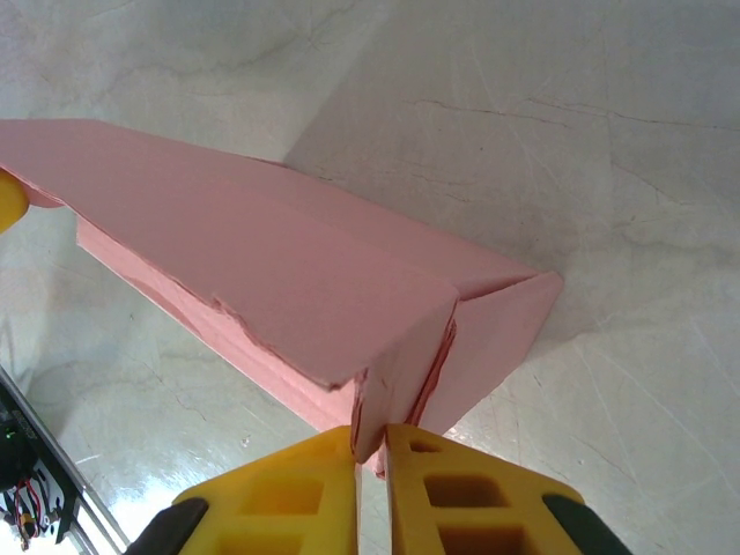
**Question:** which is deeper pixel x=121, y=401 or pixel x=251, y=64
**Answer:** Pixel x=121, y=401.

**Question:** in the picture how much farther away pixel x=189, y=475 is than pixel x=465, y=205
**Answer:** 0.122 m.

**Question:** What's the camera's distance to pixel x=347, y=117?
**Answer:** 0.221 m.

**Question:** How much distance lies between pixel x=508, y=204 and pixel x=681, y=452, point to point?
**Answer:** 0.108 m.

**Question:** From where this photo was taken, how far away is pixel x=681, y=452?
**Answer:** 0.156 m.

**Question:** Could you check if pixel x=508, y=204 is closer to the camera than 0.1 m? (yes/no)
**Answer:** No.

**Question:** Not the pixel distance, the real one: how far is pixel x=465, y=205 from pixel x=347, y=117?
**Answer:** 0.075 m.

